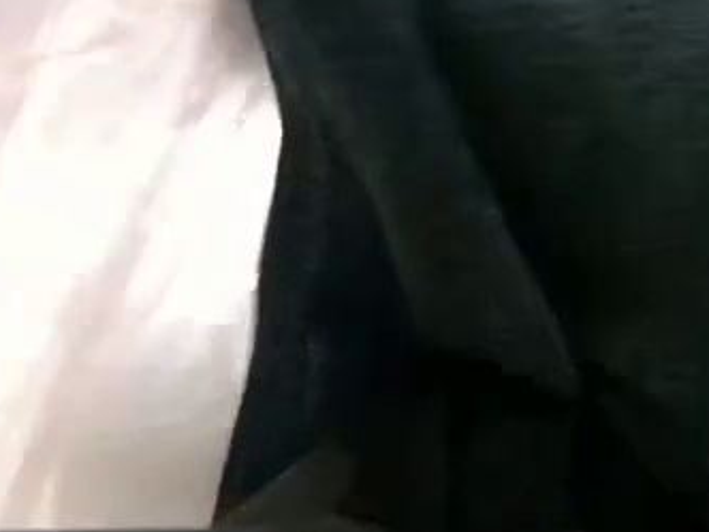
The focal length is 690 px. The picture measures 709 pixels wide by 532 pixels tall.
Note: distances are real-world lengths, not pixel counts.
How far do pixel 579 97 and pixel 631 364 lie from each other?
3.9 centimetres

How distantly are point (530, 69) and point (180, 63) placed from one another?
0.150 ft

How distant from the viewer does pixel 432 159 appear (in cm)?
9.3

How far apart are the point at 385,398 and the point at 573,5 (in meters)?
0.06

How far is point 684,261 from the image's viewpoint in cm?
9.4

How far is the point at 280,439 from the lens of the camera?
0.09 metres

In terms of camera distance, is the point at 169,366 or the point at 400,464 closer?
the point at 400,464

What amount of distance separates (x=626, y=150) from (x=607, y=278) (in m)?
0.02

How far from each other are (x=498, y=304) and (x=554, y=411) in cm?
1.6

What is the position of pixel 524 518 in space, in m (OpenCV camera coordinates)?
(0.023, 0.034, 0.092)

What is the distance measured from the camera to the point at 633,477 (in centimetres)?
7.0

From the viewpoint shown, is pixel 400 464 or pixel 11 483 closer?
pixel 400 464

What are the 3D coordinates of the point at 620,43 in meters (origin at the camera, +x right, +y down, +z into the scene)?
(0.037, -0.031, 0.092)

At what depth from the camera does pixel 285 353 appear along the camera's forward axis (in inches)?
3.59

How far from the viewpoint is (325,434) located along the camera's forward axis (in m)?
0.09

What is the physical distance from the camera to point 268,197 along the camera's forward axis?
90 millimetres

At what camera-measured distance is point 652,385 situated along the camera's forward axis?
3.75 inches

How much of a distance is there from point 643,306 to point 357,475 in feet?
0.17

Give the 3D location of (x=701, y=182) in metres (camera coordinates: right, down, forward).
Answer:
(0.049, -0.012, 0.093)

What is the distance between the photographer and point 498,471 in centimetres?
9.2
